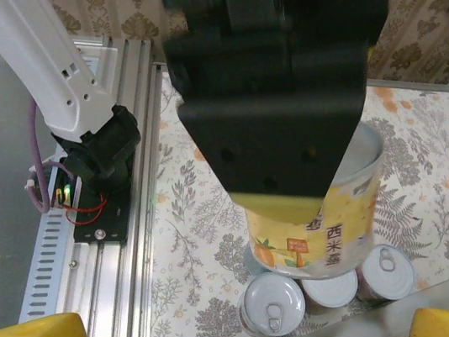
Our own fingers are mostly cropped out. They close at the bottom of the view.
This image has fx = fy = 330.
| distance, fingertips to the can at <271, 304> | 31.1 centimeters |
